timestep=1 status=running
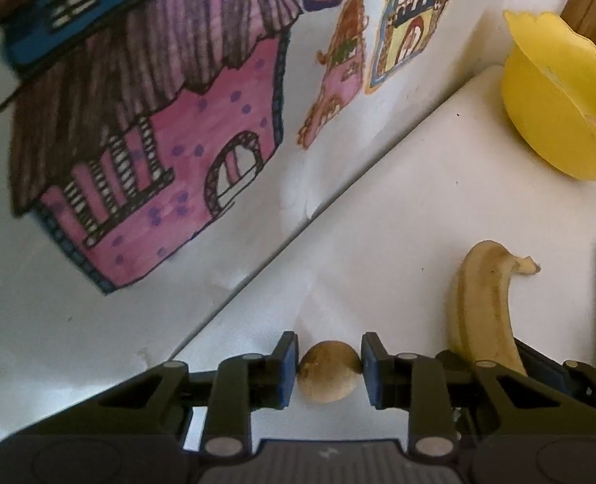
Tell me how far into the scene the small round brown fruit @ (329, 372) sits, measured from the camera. Looks like 0.13 metres.
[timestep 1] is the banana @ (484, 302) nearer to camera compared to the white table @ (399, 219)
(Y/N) Y
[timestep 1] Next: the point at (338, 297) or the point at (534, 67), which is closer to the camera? The point at (338, 297), I think.
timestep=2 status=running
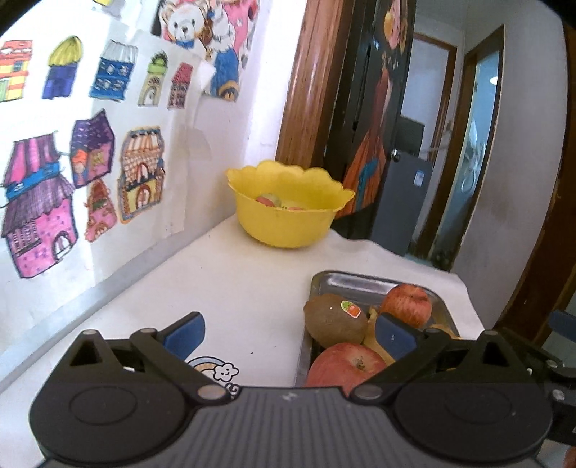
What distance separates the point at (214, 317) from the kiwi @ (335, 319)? 0.13 metres
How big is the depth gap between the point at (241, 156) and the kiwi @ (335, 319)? It's 0.29 metres deeper.
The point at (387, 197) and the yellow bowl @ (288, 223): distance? About 1.55 metres, straight-line.
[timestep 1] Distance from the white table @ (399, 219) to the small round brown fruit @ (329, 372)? roughly 0.12 metres
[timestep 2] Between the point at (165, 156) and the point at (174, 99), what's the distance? My estimate is 0.07 metres.
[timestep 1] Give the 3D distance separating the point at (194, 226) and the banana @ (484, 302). Straight line: 0.14 metres.
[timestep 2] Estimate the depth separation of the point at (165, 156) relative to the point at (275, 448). Looks like 0.26 metres.
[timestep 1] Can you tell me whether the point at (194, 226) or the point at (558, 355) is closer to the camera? The point at (194, 226) is the nearer one.
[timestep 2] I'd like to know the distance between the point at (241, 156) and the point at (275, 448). It's about 0.55 metres.
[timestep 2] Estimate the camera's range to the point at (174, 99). Depth: 0.27 metres.
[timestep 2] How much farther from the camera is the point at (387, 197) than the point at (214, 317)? The point at (387, 197) sits 1.48 metres further back.
